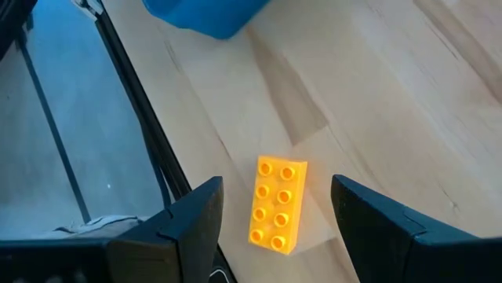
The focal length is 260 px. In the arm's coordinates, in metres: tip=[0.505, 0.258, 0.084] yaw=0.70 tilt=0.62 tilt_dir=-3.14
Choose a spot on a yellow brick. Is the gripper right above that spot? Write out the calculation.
Yellow brick: at (281, 173)
Going straight down, the gripper lands at: (324, 170)
Error right in the image ≈ -0.023 m
Error up in the image ≈ -0.001 m
Image right, in the arm's axes = (cos(yaw), sin(yaw)) = (cos(0.70), sin(0.70)) = (0.765, 0.644)
Image up, in the arm's axes = (-sin(yaw), cos(yaw)) = (-0.644, 0.765)
Move = error right × image right + error up × image up = -0.023 × (0.765, 0.644) + (-0.001) × (-0.644, 0.765) = (-0.017, -0.016) m
Target = tip + move = (0.505, 0.258) + (-0.017, -0.016) = (0.488, 0.242) m
Length of the move = √((-0.017)² + (-0.016)²) = 0.023 m
Lined up (within 0.02 m)? 0.023 ≥ 0.02, so no
